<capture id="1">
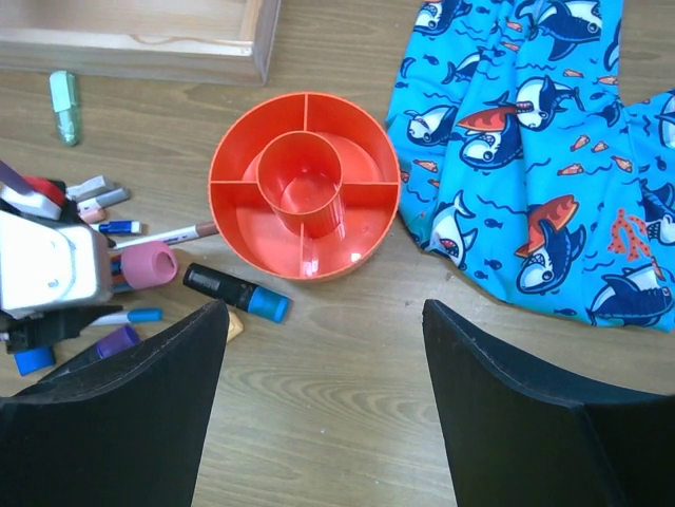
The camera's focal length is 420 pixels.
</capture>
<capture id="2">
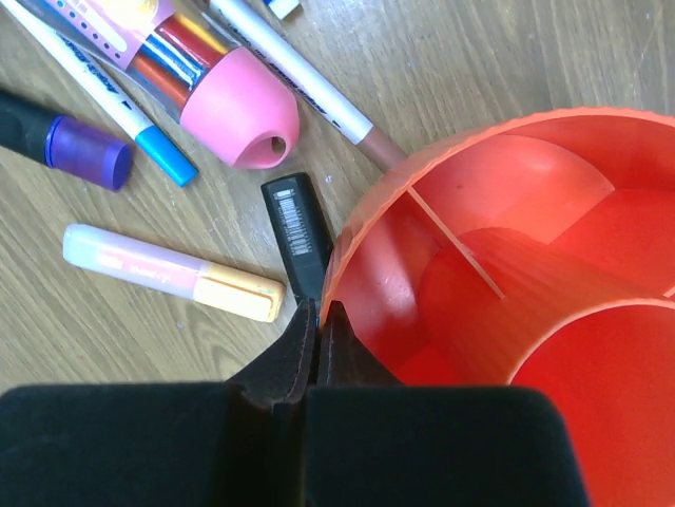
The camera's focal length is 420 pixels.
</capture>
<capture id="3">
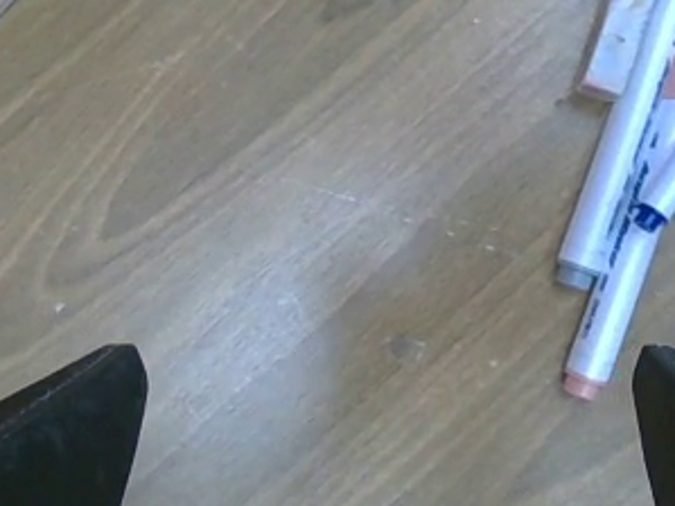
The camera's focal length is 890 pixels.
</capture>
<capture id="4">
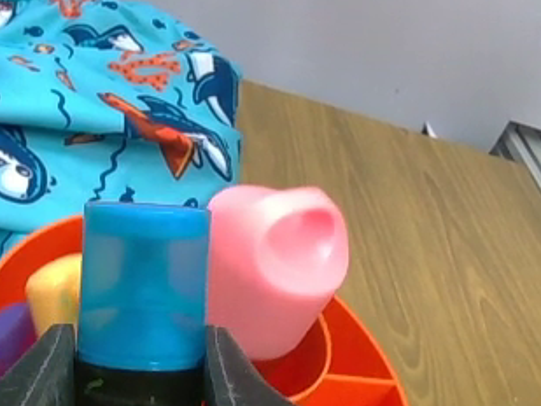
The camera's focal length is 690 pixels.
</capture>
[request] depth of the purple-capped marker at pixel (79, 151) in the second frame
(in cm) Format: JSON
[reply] {"result_cm": 19.2}
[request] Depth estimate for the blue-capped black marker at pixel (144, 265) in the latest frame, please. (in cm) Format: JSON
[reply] {"result_cm": 13.3}
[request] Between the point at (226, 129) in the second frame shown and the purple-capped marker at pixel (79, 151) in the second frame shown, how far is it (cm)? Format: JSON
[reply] {"result_cm": 8.3}
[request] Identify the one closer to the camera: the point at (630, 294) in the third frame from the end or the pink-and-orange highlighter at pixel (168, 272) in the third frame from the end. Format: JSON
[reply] {"result": "point at (630, 294) in the third frame from the end"}
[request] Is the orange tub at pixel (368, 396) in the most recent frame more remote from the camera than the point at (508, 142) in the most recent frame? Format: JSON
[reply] {"result": false}
